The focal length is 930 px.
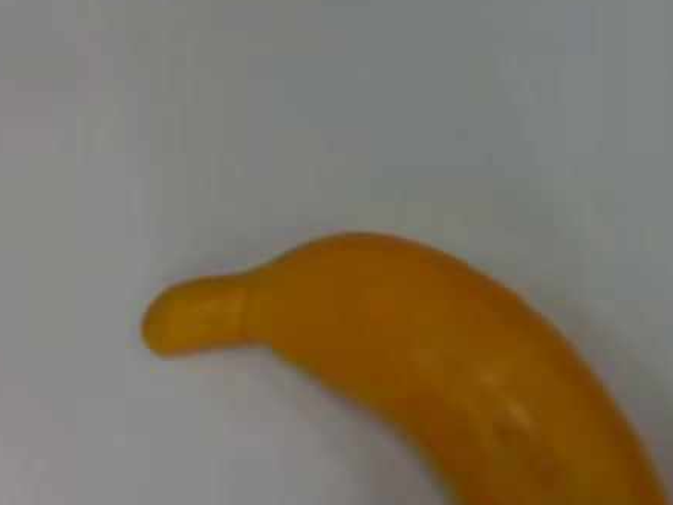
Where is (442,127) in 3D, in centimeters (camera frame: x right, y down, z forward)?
(2.5, -2.9, 21.7)

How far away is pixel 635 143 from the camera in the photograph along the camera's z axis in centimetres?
21.3

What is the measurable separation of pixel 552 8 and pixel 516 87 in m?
0.023

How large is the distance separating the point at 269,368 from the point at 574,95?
0.095 m

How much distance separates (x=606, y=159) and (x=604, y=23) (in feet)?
0.113

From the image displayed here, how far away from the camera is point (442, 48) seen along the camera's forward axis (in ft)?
0.726

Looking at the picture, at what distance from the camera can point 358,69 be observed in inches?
8.71

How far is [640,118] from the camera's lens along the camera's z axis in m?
0.215

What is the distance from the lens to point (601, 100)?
0.216m

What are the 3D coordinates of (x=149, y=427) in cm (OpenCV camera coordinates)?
(-4.1, 3.8, 20.7)

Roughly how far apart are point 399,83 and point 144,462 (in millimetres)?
104

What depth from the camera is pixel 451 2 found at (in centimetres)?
22.4

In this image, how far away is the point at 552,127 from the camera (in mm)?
215

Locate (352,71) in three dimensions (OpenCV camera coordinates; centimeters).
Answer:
(0.4, -4.3, 22.1)

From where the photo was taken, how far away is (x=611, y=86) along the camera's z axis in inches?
8.54

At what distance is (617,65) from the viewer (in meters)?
0.218

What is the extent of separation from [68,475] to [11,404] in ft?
0.067
